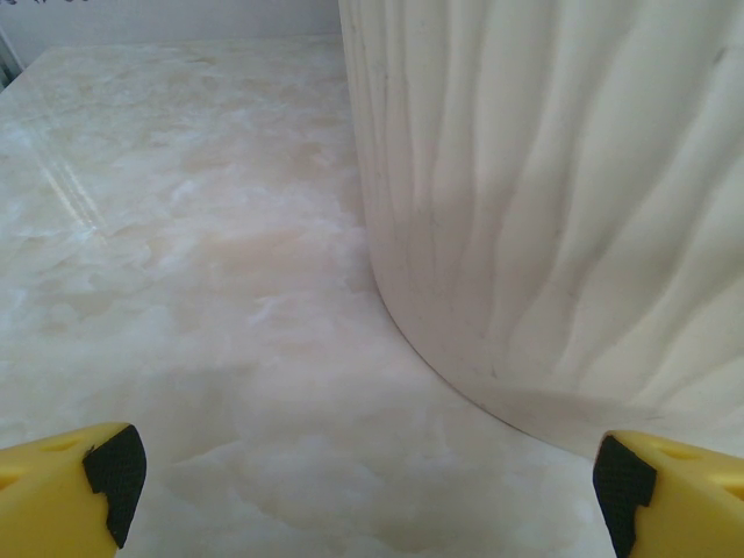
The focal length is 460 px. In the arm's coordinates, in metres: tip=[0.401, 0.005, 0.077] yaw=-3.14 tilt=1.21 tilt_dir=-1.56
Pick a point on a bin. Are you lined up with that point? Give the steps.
Bin: at (529, 198)
Where the gripper would land, going straight down: (368, 535)
Offset right in the image ~ 0.031 m
Offset up in the image ~ 0.034 m
Image right, in the arm's axes = (cos(yaw), sin(yaw)) = (cos(-3.14), sin(-3.14)) = (-1.000, -0.002)
Image up, in the arm's axes = (-sin(yaw), cos(yaw)) = (0.002, -1.000)
Move = offset right * image right + offset up * image up = 0.031 * (-1.000, -0.002) + 0.034 * (0.002, -1.000) = (-0.031, -0.034) m
New position = tip + move = (0.401, 0.005) + (-0.031, -0.034) = (0.370, -0.029) m
Length of the move = sqrt((-0.031)**2 + (-0.034)**2) = 0.046 m
Lined up (within 0.02 m)? 0.046 >= 0.02, so no
